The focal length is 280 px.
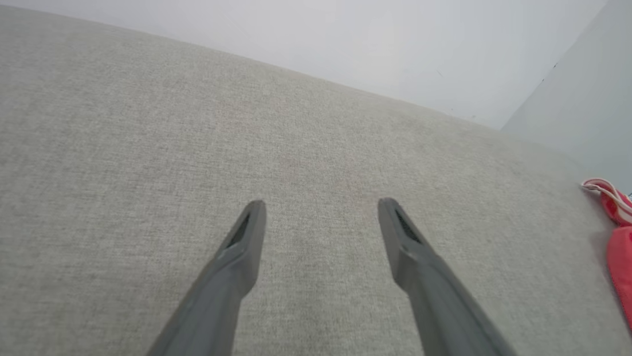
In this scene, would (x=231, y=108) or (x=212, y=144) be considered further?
(x=231, y=108)

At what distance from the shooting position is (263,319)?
0.435 ft

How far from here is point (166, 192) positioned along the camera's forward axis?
161 millimetres

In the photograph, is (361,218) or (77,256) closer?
(77,256)

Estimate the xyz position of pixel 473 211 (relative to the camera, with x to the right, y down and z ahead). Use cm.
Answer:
(13.2, 2.9, 23.5)

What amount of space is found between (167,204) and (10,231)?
65mm

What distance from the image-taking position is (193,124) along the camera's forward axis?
206mm

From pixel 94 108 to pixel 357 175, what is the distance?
190 mm

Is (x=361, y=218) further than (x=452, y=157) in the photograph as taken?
No

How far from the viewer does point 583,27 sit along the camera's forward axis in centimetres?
55.7

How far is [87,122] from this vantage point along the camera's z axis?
0.587 feet

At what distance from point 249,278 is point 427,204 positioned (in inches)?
6.84

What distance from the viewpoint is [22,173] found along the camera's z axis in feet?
0.472

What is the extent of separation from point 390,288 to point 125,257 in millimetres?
135

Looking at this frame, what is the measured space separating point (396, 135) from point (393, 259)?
0.730 feet

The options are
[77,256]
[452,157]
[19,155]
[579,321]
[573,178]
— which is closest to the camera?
[77,256]

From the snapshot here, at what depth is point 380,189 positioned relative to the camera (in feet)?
0.710

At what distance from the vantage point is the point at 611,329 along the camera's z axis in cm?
19.9

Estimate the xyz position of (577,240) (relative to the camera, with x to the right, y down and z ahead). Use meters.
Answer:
(0.252, 0.061, 0.262)

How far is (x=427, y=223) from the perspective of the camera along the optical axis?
0.678 feet

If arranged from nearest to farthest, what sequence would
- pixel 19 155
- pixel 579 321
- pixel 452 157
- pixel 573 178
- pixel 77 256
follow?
pixel 77 256, pixel 19 155, pixel 579 321, pixel 452 157, pixel 573 178

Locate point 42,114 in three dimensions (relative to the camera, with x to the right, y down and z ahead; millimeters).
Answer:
(-171, -39, 174)

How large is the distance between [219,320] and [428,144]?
0.914 feet
